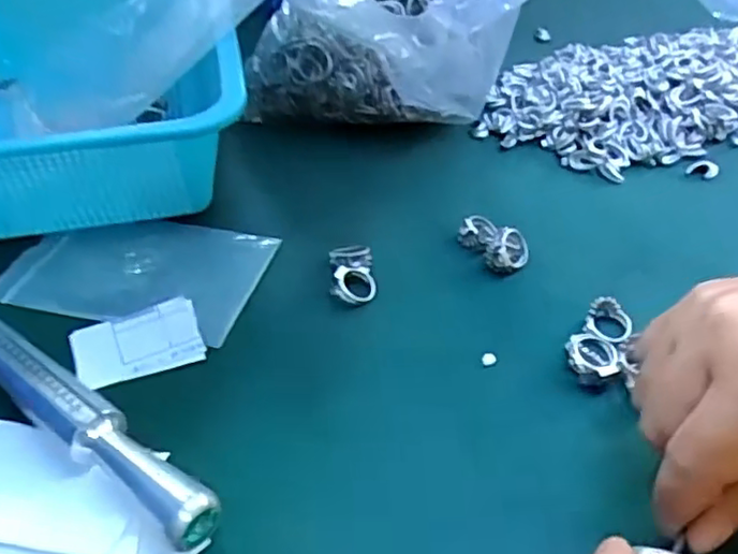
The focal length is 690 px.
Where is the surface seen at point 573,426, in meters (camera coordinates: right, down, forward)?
(0.087, 0.064, 0.291)

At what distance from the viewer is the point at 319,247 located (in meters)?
0.370

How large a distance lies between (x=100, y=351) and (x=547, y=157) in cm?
28.5

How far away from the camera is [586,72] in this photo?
45.7 cm

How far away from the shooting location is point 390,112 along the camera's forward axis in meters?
0.437

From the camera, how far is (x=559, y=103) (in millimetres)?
445

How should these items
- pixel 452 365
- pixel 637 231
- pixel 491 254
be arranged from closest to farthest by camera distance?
pixel 452 365 < pixel 491 254 < pixel 637 231

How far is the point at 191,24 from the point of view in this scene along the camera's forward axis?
1.412 feet

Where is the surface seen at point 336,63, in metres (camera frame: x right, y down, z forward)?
(-0.020, -0.132, 0.428)

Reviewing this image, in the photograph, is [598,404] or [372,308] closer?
[598,404]

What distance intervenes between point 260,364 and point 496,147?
221mm

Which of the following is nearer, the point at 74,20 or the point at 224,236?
the point at 224,236

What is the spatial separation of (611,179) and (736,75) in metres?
0.125

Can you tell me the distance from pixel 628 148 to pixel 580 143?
0.029 metres

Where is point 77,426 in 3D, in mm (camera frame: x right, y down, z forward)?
(-111, 57, 269)

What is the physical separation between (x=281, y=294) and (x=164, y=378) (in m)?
0.071

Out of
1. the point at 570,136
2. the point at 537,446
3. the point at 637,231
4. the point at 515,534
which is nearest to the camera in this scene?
the point at 515,534

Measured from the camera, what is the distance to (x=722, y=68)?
0.450m

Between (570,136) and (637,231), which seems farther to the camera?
(570,136)

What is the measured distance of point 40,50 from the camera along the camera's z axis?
486 mm

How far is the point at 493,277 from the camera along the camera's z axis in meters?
0.360

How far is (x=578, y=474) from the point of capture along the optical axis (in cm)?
27.5

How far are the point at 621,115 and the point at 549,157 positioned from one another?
0.056 meters
